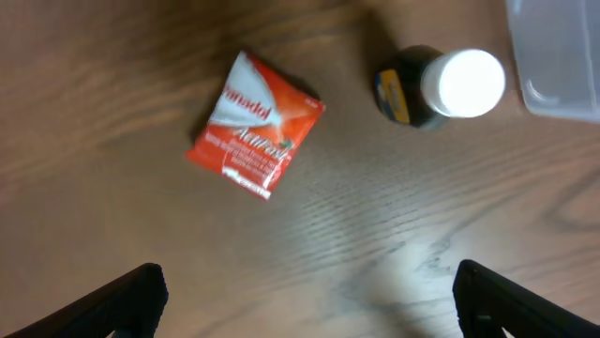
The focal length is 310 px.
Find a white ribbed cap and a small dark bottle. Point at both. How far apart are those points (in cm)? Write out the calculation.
White ribbed cap: pixel (463, 84), depth ≈ 13.6 cm
Small dark bottle: pixel (436, 85), depth ≈ 14.0 cm
Offset in the image plane ≈ 1.1 cm
Depth offset = 14.0 - 13.6 = 0.4 cm
Straight-line distance = √(offset in the image plane² + depth offset²) = √(1.1² + 0.4²) = 1.2 cm
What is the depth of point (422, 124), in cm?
18.6
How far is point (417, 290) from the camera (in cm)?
28.2
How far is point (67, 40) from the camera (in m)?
0.237
